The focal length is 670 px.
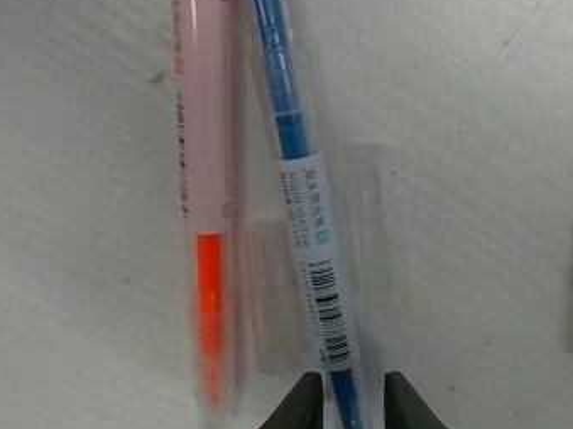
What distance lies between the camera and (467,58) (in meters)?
0.125

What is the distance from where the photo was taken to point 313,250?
0.452 feet

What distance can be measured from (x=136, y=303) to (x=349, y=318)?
4.7 centimetres

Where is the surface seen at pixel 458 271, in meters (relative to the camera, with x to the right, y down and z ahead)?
(0.037, 0.012, 0.139)

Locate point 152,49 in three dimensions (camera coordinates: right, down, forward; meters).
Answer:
(-0.024, -0.030, 0.131)

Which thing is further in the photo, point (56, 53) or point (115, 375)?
point (115, 375)

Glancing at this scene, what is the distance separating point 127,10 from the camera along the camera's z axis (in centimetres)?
12.9

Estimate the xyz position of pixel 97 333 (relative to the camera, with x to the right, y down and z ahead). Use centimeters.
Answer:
(-4.3, 2.7, 15.5)

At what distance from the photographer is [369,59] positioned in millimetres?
127

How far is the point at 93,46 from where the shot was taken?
132 millimetres

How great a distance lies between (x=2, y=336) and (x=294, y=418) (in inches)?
3.21

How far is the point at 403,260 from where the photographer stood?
140 mm

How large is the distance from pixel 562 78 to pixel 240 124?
62mm

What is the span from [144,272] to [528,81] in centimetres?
8.8

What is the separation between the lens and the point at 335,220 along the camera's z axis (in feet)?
0.454

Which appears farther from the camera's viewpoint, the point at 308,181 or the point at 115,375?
the point at 115,375

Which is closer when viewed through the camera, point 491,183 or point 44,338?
point 491,183

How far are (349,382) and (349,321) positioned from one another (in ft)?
0.048

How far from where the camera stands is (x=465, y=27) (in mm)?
123

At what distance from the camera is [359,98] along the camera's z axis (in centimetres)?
13.0

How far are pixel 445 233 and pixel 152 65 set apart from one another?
6.6cm
